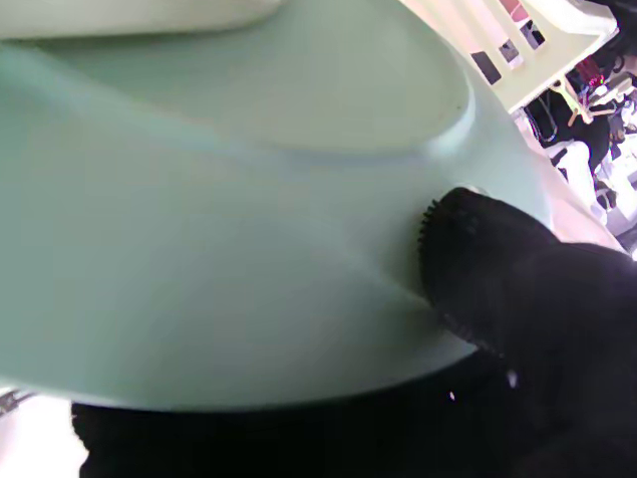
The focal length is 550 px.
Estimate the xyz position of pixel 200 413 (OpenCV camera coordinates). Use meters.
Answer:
(-0.017, 0.026, 0.086)

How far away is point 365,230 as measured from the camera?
97mm

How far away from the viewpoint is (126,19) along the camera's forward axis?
9.8 cm

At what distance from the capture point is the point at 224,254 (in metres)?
0.09

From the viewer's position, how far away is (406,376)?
3.75 inches

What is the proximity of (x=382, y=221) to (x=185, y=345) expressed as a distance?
1.54 inches

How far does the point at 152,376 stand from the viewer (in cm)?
8.3

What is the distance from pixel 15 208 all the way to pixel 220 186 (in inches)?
1.11

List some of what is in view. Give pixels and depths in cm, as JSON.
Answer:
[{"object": "plate", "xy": [95, 224], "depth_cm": 8.6}]

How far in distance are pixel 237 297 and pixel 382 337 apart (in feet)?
0.09

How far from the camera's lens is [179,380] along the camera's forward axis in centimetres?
8.4

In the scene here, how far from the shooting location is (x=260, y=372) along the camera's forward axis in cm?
8.7

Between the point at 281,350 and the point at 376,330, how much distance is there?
17 millimetres

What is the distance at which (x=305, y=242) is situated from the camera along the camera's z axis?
0.09 metres

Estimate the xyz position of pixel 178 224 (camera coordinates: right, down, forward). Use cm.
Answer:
(-2.1, -0.2, 8.8)
